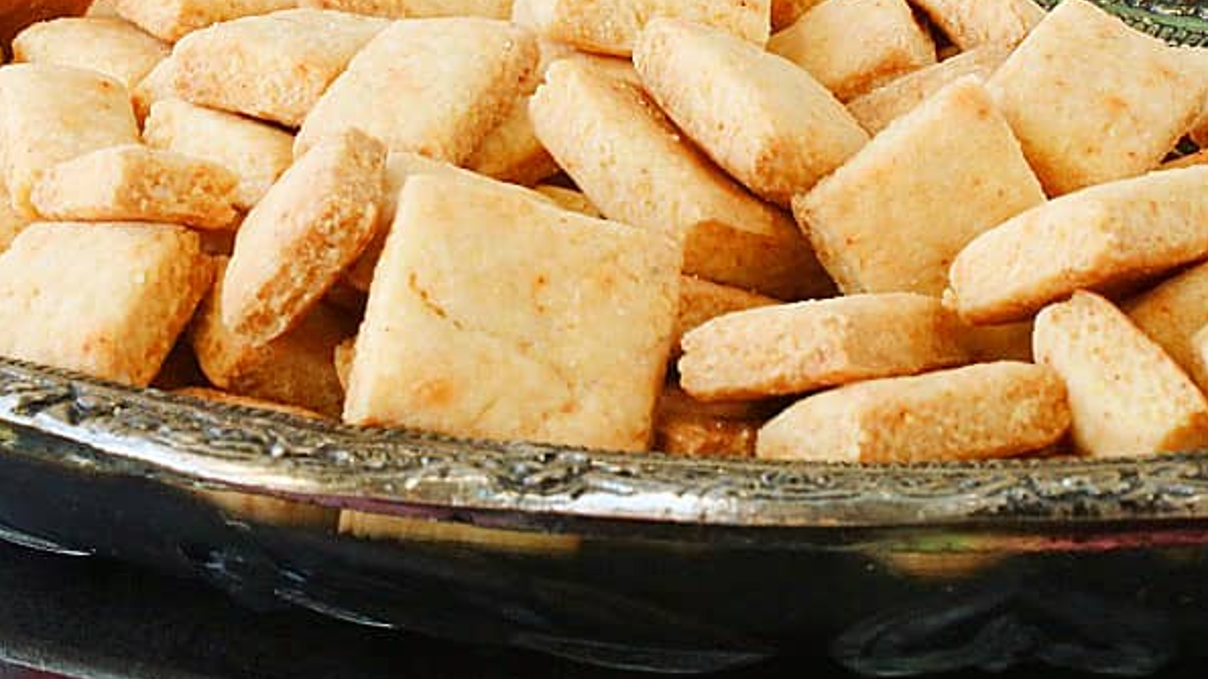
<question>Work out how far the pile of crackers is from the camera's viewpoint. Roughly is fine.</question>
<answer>479 millimeters</answer>
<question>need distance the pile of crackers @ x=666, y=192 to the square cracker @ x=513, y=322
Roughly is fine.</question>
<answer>34 millimeters</answer>
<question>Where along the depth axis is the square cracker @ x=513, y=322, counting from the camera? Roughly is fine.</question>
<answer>455 millimeters</answer>
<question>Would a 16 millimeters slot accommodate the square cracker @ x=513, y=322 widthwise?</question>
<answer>no</answer>
